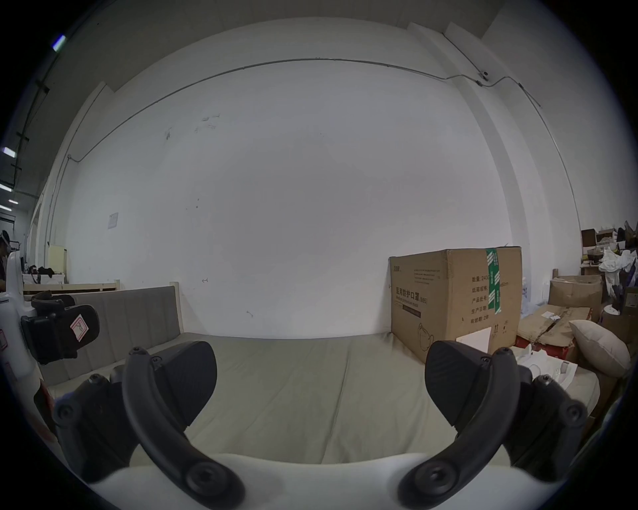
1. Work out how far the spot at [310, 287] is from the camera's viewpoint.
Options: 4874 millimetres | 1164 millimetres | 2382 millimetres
1164 millimetres
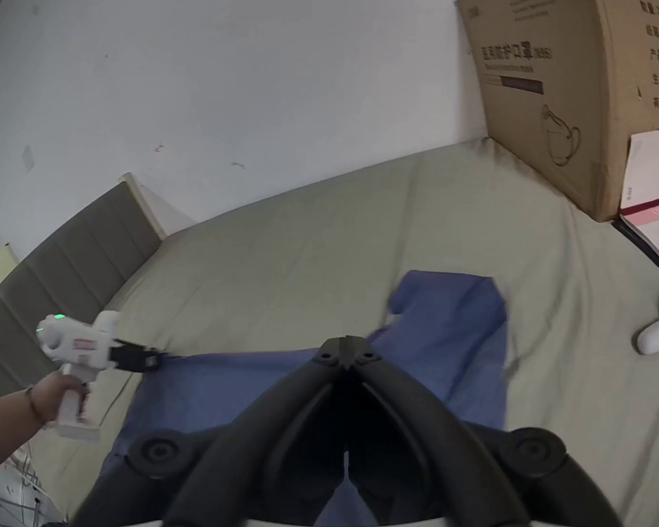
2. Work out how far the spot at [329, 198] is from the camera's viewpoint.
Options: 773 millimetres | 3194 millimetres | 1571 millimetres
773 millimetres
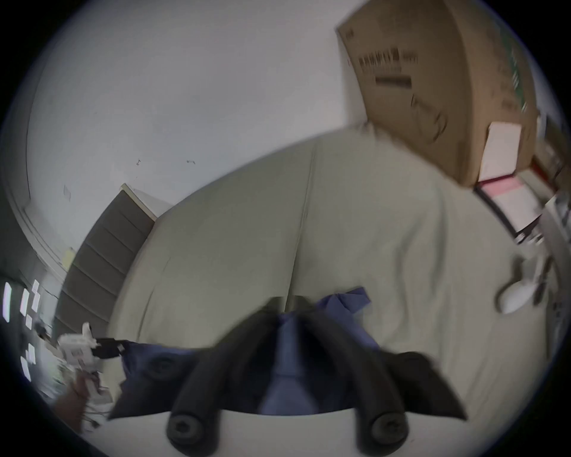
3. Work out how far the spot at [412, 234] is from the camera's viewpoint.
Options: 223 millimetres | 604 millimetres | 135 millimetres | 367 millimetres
223 millimetres
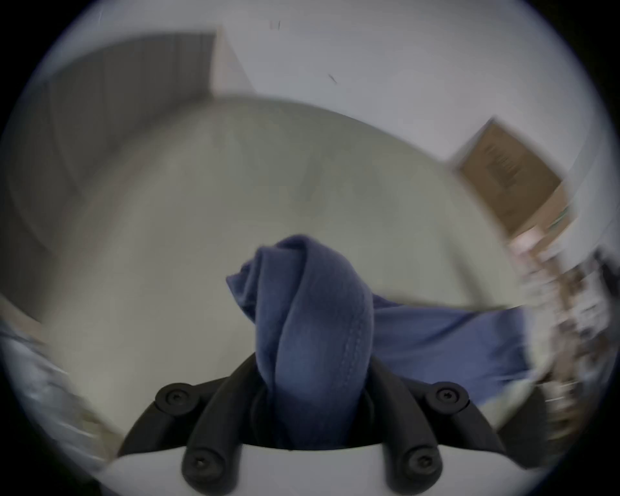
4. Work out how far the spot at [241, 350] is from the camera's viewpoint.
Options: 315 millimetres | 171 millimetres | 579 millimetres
171 millimetres
